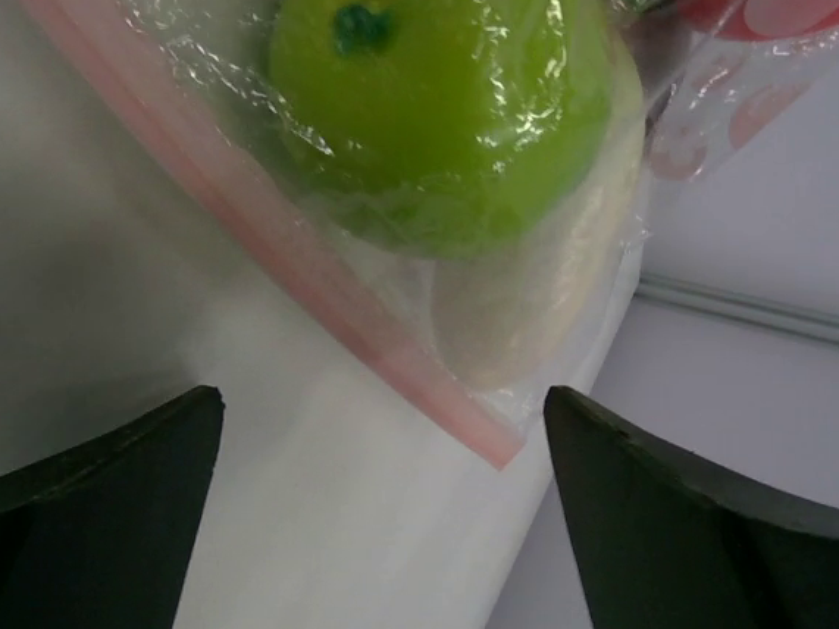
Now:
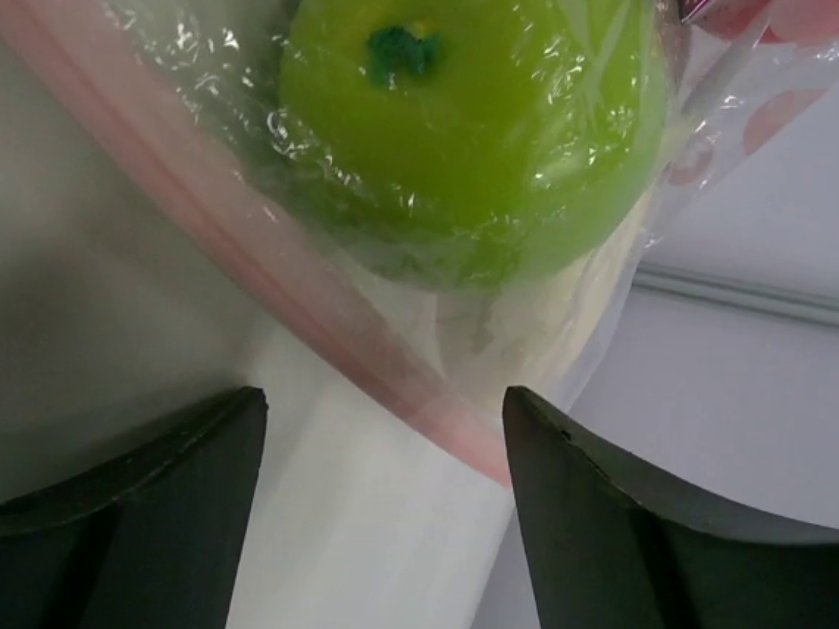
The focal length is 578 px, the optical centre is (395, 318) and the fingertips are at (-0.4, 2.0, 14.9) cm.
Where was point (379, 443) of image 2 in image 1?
[384, 422]
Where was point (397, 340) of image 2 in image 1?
[381, 305]
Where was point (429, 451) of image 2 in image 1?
[436, 436]
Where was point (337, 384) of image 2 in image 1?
[339, 360]
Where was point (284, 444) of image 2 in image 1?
[275, 427]
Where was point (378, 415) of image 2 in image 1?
[381, 393]
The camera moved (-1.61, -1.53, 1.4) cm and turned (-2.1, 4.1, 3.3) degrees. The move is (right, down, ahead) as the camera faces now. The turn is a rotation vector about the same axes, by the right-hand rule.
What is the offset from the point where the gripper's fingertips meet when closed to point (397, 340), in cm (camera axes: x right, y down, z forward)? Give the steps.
Match in image 1: (381, 305)
Lens distortion: small
With the camera's turn undone = (381, 305) rotated by (2.1, -4.1, -3.3) degrees = (338, 286)
Parallax in x = 338 − 397 = -59 px
Pixels from centre = 338 − 395 = -57 px
Depth = (focal length × move right − pixels from centre × move ahead) / parallax = (578 × (-1.61) − (-57) × 1.4) / (-59) = (-930.58 − (-79.8)) / (-59) = -850.78 / (-59) = 14.4 cm
Right of the camera = (x − centre x) × depth / focal length = (397 − 395) × 14.4 / 578 = 0.0 cm
Down from the camera = (y − centre y) × depth / focal length = (340 − 318) × 14.4 / 578 = 0.5 cm
Offset = (right, down, depth) − fingertips = (0.0, 0.5, 14.4) − (-0.4, 2.0, 14.9) = (0.4, -1.5, -0.5) cm
Would the fingertips close on that exact spot? maybe
